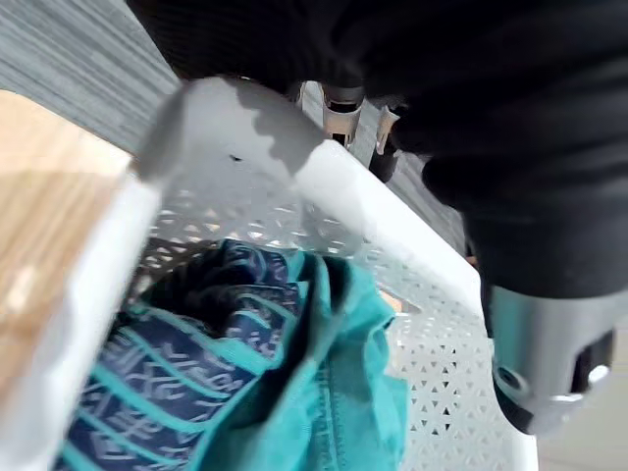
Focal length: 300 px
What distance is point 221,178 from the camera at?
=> Looks like 8.9 centimetres.
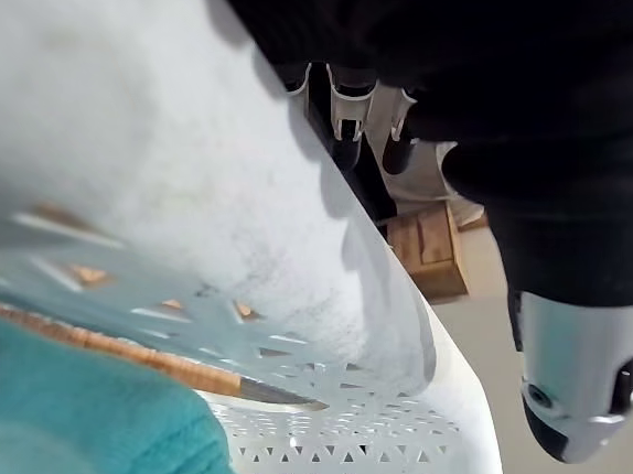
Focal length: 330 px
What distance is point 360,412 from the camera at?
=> Looks like 14.9 centimetres.
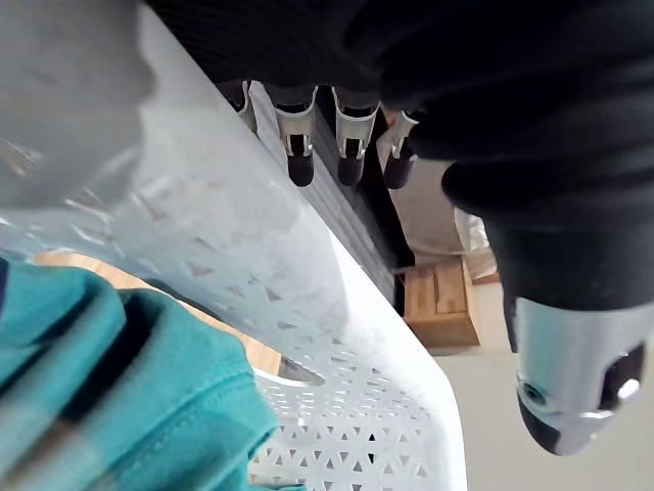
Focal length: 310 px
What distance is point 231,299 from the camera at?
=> Looks like 8.7 centimetres.
